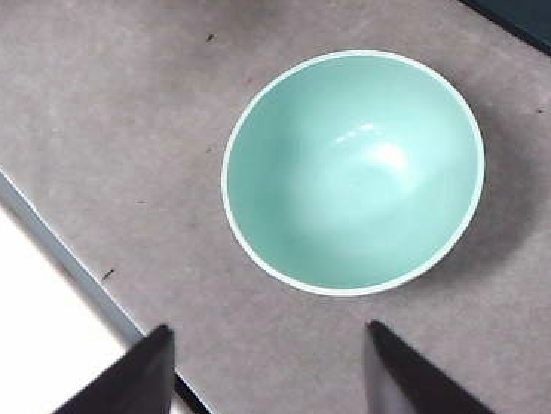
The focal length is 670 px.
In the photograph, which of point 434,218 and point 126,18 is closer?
point 434,218

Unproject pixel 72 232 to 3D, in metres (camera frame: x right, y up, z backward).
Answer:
(-0.121, -0.015, -0.398)

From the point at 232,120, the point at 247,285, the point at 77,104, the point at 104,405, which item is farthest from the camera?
the point at 77,104

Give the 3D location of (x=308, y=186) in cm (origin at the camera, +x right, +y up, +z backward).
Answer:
(1.8, 1.1, -36.1)

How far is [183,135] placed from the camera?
0.399 m

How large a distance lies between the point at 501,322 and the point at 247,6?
239 mm

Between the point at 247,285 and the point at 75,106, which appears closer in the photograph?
the point at 247,285

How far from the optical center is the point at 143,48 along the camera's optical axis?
428 mm

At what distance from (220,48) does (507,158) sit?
0.599ft

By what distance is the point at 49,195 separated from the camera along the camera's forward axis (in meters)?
0.411

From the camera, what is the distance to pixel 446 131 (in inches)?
12.37

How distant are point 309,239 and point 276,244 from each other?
2.6cm

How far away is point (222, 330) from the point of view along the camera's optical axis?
0.355 meters

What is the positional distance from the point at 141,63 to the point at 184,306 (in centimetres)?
16.2

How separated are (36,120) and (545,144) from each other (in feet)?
1.008

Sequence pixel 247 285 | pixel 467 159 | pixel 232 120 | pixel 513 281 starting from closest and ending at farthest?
1. pixel 467 159
2. pixel 513 281
3. pixel 247 285
4. pixel 232 120

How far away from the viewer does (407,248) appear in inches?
12.98

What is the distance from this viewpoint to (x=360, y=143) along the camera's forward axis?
0.360m

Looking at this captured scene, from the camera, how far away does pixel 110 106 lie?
42.0 cm

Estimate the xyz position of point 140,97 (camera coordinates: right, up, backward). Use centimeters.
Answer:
(-8.5, 6.9, -41.6)

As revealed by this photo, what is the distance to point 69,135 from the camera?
422 mm

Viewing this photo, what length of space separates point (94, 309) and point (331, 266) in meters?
0.142

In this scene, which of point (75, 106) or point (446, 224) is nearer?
point (446, 224)
